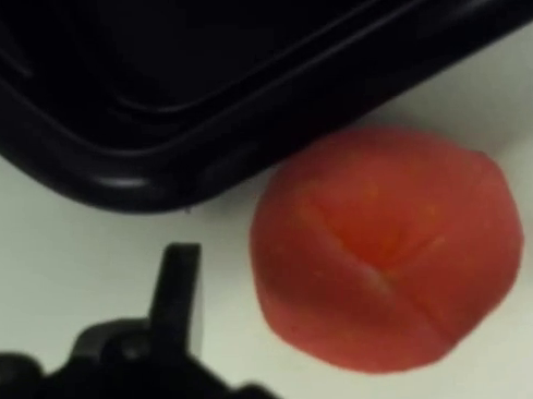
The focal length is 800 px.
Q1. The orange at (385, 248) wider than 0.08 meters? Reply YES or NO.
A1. NO.

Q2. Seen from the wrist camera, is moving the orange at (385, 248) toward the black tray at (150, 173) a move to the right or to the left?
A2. Left.

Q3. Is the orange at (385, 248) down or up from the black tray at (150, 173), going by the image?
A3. Down.

